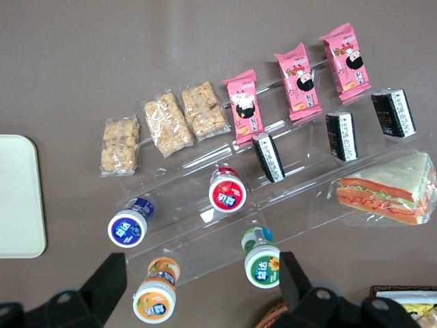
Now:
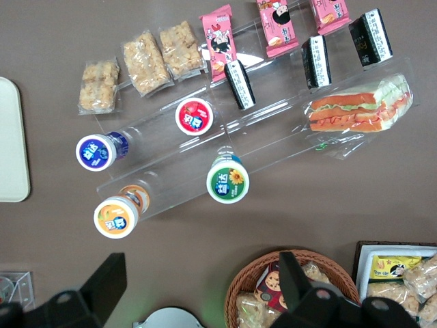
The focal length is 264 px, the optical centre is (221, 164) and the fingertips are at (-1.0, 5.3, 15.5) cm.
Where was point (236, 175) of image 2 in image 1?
[275, 262]
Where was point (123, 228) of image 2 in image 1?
[162, 314]
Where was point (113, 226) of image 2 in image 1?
[152, 312]
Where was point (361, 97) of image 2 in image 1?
[397, 191]
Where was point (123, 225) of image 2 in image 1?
[163, 311]
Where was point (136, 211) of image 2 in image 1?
[173, 294]
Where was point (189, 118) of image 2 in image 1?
[223, 197]
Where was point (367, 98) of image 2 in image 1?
[403, 195]
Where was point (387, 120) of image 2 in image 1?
[423, 215]
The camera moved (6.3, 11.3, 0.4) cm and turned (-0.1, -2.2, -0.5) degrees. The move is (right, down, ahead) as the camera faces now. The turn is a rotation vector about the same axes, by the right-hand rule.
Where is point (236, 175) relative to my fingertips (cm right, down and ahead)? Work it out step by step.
Same point in image 1: (275, 262)
Lens distortion: small
With the camera's turn undone = (275, 262) rotated by (0.1, 2.2, 0.5) degrees = (285, 263)
Disparity in y = 263 - 175 = 88 px
Pixels from centre = 263 - 164 = 99 px
Depth = (focal length * move down - pixels from centre * move ahead) / disparity = (264 * 11.3 - 99 * 0.4) / 88 = (2983.2 - 39.6) / 88 = 2943.6 / 88 = 33.4 cm
Right of the camera = (x - centre x) * depth / focal length = (236 - 221) * 33.4 / 264 = 1.9 cm
Down from the camera = (y - centre y) * depth / focal length = (175 - 164) * 33.4 / 264 = 1.4 cm
Offset = (right, down, depth) - fingertips = (1.9, 1.4, 33.4) - (-1.0, 5.3, 15.5) = (2.9, -3.9, 17.9) cm
Between the fingers? no
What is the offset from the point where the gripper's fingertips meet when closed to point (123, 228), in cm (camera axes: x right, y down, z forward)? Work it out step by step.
Same point in image 1: (162, 314)
Lens distortion: small
With the camera's turn undone = (162, 314) rotated by (0.1, 2.2, 0.5) degrees = (171, 312)
Disparity in y = 312 - 228 = 84 px
Pixels from centre = 312 - 164 = 148 px
Depth = (focal length * move down - pixels from centre * move ahead) / disparity = (264 * 11.3 - 148 * 0.4) / 84 = (2983.2 - 59.2) / 84 = 2924 / 84 = 34.8 cm
Right of the camera = (x - centre x) * depth / focal length = (123 - 221) * 34.8 / 264 = -12.9 cm
Down from the camera = (y - centre y) * depth / focal length = (228 - 164) * 34.8 / 264 = 8.4 cm
Offset = (right, down, depth) - fingertips = (-12.9, 8.4, 34.8) - (-1.0, 5.3, 15.5) = (-11.9, 3.1, 19.3) cm
Between the fingers? no
